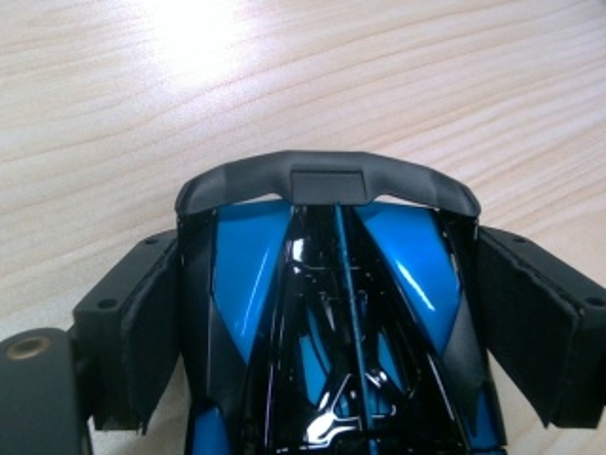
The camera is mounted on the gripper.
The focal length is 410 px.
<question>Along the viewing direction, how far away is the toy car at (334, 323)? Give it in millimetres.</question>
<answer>77 millimetres</answer>
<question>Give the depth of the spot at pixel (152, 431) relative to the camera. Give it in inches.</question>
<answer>3.7 inches</answer>
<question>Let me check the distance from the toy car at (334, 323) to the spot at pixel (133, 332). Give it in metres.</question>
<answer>0.035 metres</answer>
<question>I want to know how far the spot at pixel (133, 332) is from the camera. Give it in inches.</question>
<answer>2.5 inches</answer>
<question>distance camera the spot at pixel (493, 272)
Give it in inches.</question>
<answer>3.3 inches</answer>
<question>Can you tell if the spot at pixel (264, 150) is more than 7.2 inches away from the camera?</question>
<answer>no</answer>
